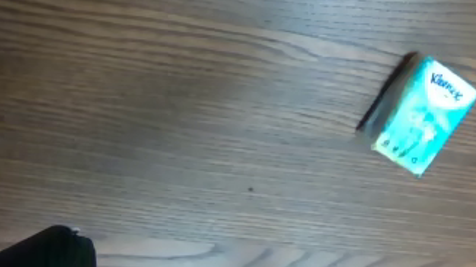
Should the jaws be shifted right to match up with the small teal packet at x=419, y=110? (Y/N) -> Y
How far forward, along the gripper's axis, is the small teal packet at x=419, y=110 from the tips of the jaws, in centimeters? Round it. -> ~21 cm
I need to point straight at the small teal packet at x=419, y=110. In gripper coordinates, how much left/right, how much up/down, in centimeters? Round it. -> right by 8 cm, down by 9 cm
